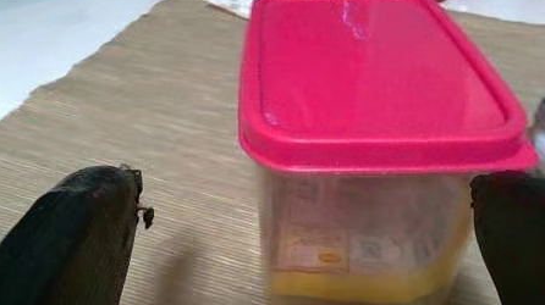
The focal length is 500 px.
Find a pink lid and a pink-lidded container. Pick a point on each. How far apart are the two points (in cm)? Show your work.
Pink lid: at (364, 81), depth ≈ 12.4 cm
Pink-lidded container: at (373, 109), depth ≈ 11.3 cm
Gap in the image plane ≈ 0.8 cm
Depth gap = 12.4 − 11.3 = 1.1 cm
Straight-line distance = √(gap in the image plane² + depth gap²) = √(0.8² + 1.1²) = 1.4 cm
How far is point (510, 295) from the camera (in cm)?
8.6
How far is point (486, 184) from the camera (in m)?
0.099
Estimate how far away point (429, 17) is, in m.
0.158
